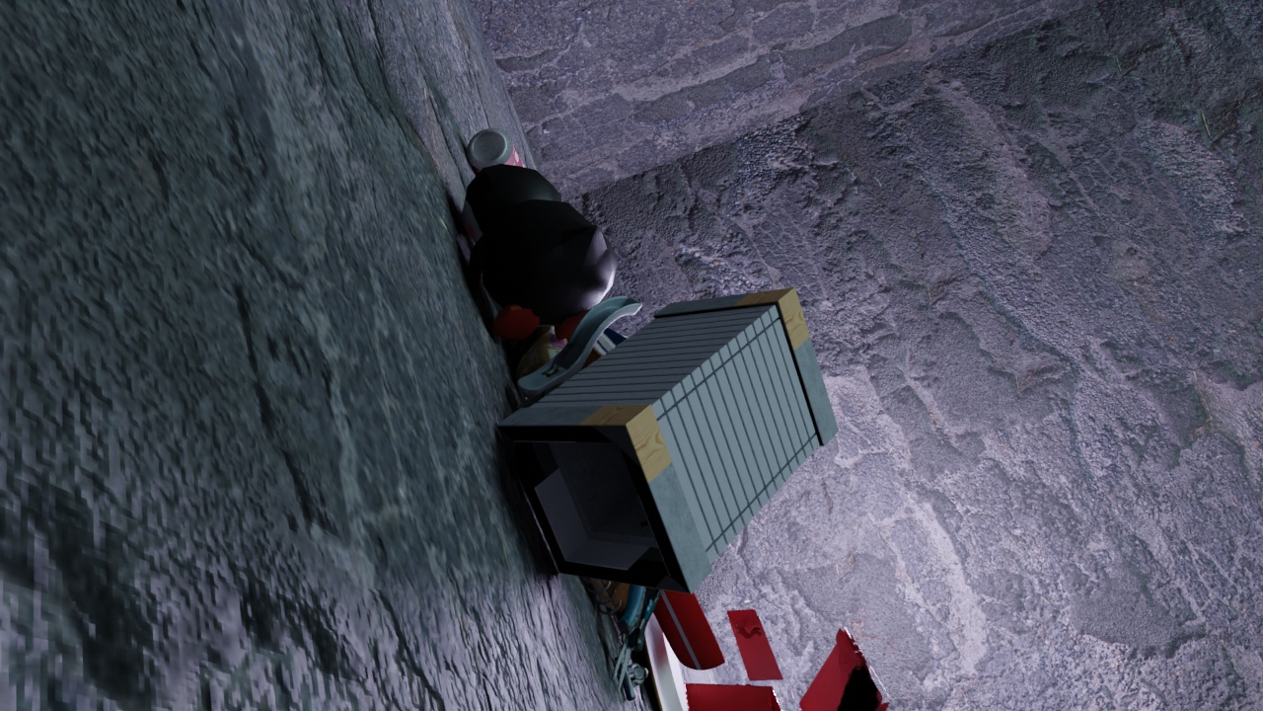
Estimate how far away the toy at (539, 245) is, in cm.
90.2
